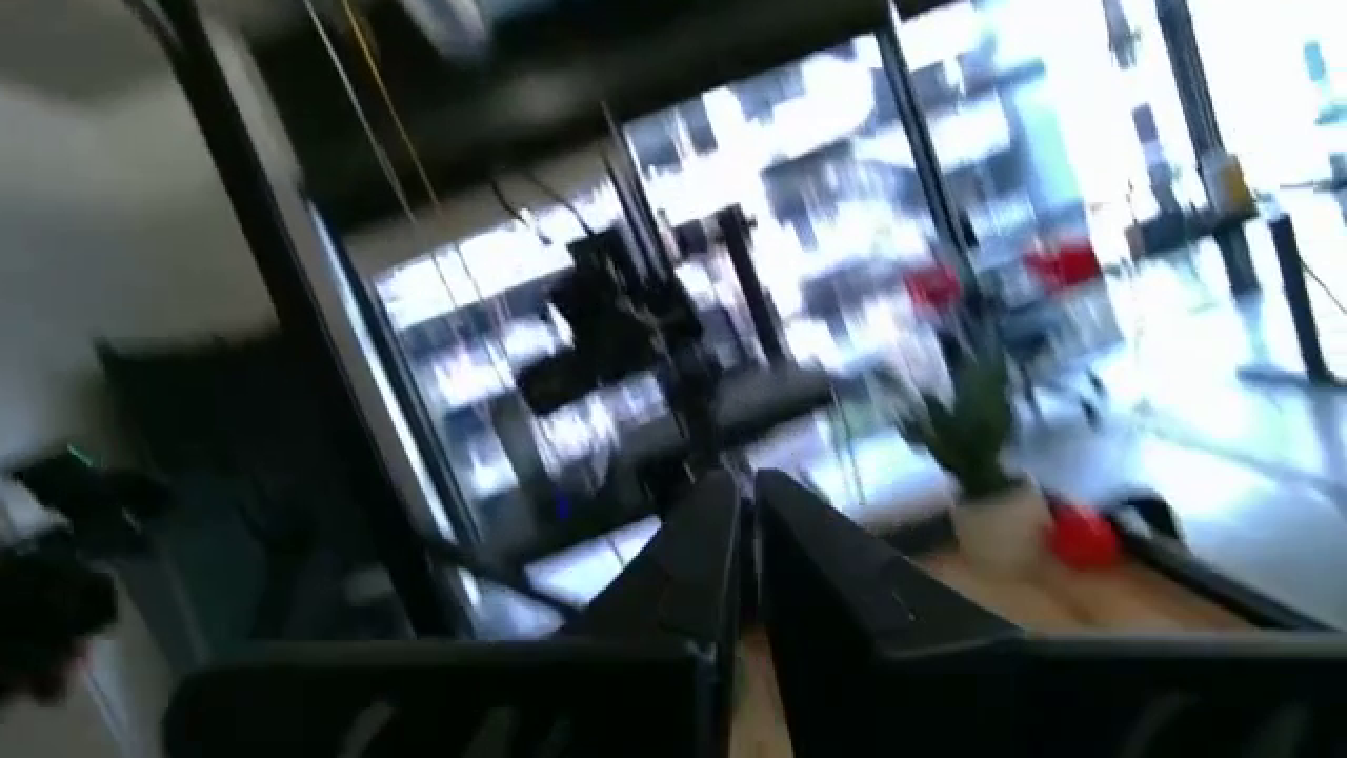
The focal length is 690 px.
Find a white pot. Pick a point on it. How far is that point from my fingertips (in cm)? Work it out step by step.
Where the fingertips would meet: pixel (746, 498), depth: about 10.9 cm
White pot: pixel (1002, 523), depth: about 71.2 cm
Ahead = object depth - fingertip depth = 71.2 - 10.9 = 60.3 cm
Right of the fingertips: about 32.7 cm
Down from the fingertips: about 13.0 cm
Total distance = sqrt(ahead^2 + right^2 + down^2) = sqrt(60.3^2 + 32.7^2 + 13.0^2) = 69.8 cm
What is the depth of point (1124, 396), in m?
3.259
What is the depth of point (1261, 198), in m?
2.951
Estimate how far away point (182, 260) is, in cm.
288.7
